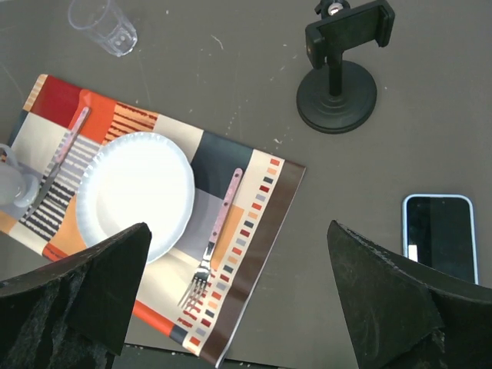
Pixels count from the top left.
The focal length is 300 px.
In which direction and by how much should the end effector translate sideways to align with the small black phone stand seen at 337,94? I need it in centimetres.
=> right 13
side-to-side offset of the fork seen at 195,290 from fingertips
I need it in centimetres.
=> left 7
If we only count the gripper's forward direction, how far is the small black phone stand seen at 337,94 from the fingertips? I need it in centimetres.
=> 29
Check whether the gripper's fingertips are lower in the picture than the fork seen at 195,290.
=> no
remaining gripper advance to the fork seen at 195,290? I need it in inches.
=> 3
